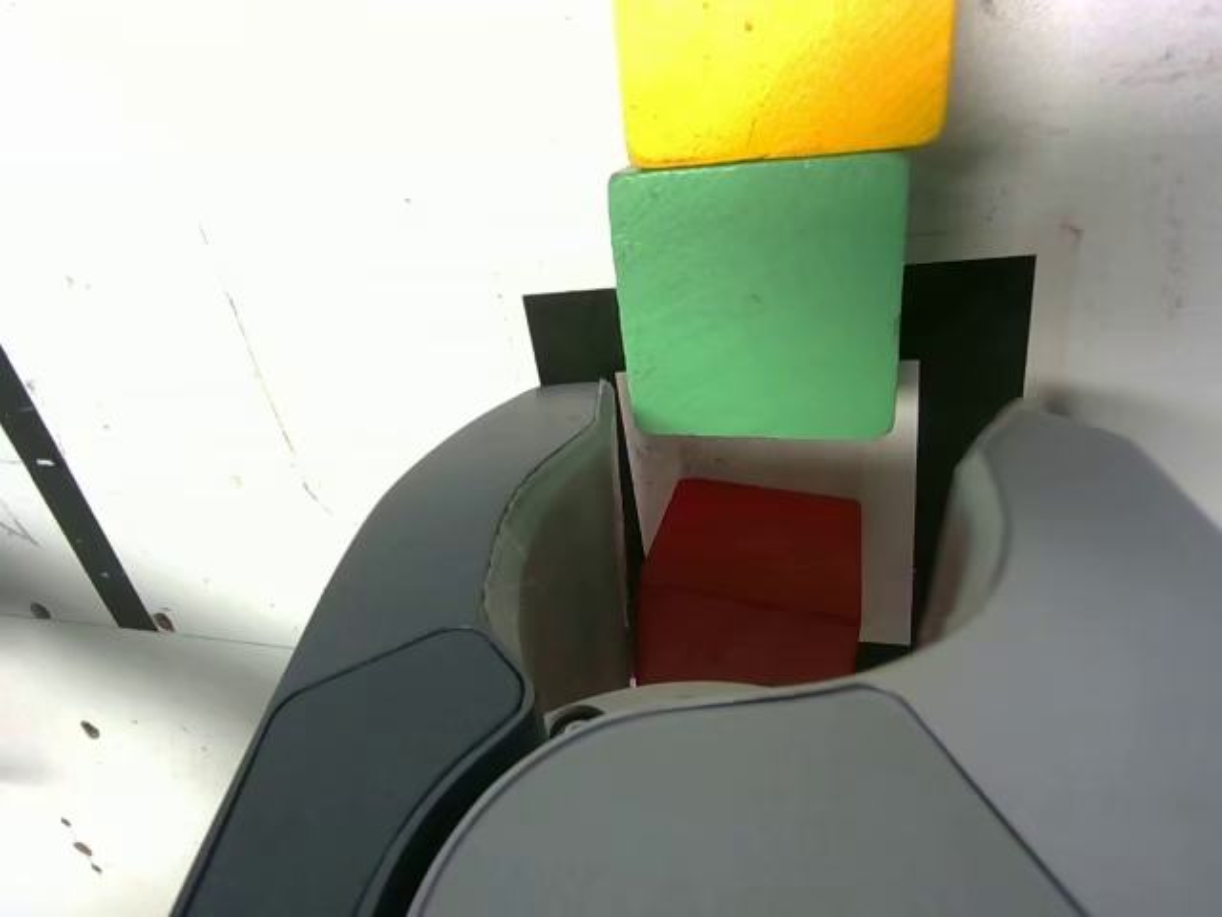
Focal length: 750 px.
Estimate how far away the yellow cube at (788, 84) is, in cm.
9.2
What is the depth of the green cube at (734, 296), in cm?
10.7
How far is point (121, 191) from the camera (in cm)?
17.9
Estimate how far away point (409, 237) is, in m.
0.162
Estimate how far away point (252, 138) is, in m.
0.162
